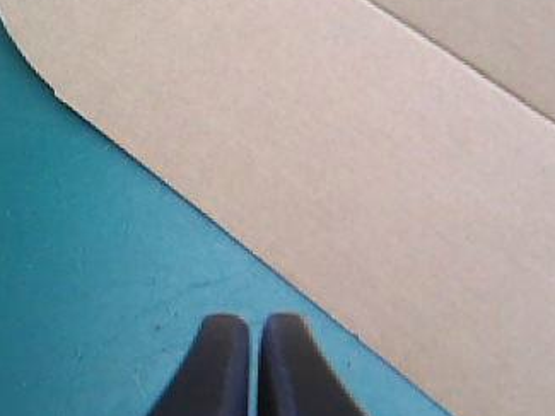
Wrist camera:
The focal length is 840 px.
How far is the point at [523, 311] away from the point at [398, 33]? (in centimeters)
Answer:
11.1 cm
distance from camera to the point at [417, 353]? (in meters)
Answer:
0.291 m
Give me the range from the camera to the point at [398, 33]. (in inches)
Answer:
12.6 in
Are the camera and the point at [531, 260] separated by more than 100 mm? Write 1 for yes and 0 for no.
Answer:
1
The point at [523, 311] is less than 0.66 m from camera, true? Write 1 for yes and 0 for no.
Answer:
1
